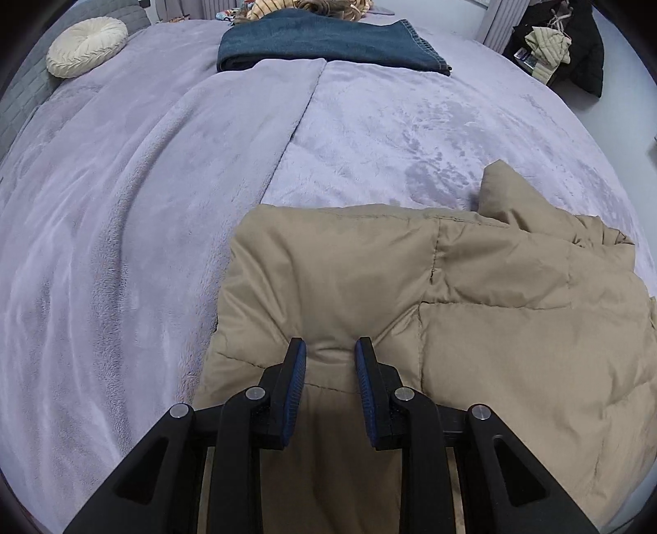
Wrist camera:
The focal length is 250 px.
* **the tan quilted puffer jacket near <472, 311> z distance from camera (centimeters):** 10.5
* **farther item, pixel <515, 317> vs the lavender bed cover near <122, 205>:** lavender bed cover near <122, 205>
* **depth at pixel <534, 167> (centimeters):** 22.7
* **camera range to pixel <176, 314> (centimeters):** 13.2
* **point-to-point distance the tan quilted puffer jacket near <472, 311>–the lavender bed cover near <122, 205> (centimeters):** 24.0
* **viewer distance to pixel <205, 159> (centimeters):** 17.5
